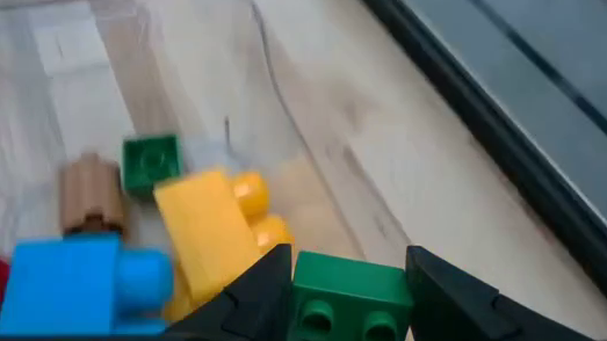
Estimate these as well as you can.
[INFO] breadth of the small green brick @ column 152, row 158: 3 centimetres
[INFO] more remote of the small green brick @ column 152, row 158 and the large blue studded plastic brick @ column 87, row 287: The small green brick
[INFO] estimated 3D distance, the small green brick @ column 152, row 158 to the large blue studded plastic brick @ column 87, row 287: 9 centimetres
